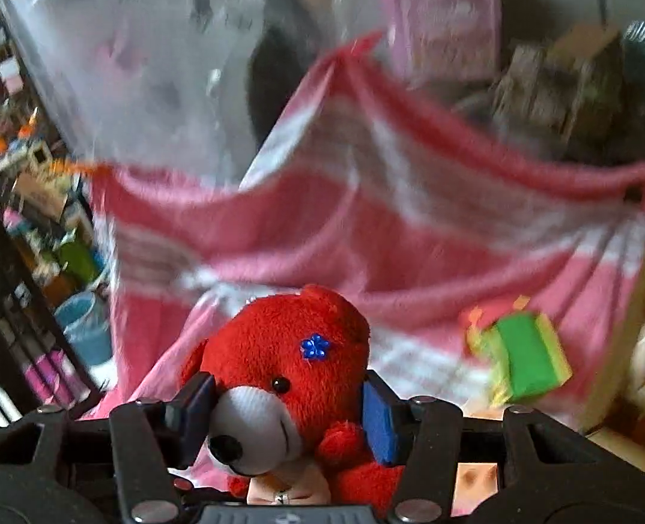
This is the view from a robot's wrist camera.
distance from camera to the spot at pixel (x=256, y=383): 0.125m
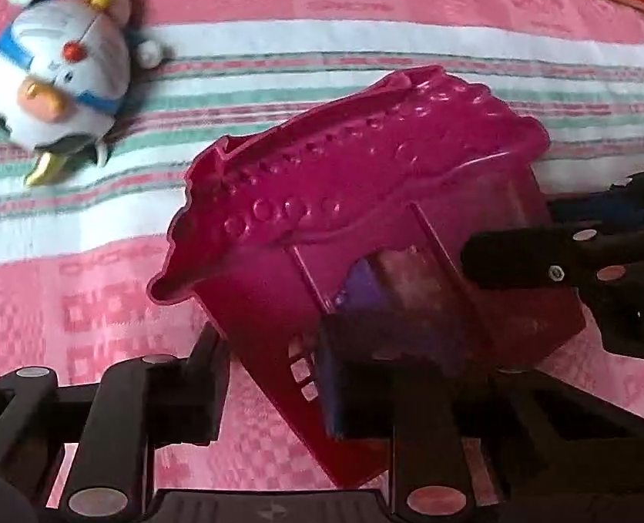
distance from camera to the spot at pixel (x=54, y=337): 0.178m
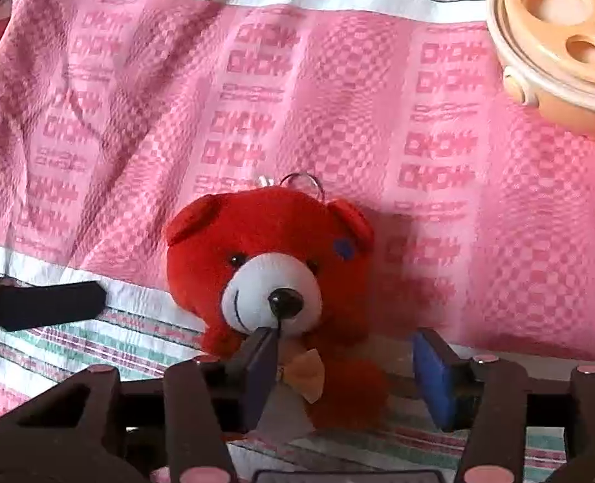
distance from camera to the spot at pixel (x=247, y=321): 0.159m
